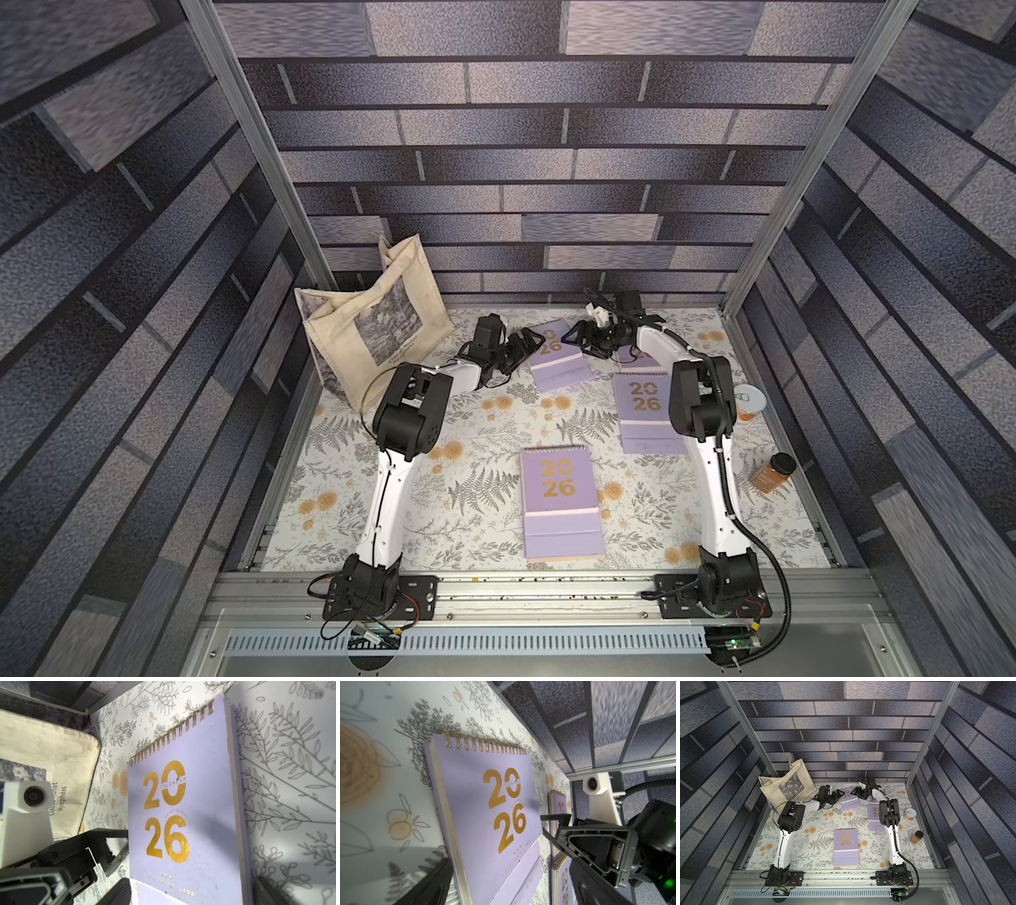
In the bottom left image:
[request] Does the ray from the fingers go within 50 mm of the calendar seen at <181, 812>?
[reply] yes
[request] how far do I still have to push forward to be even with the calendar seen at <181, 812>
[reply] Close to 4.5 cm.
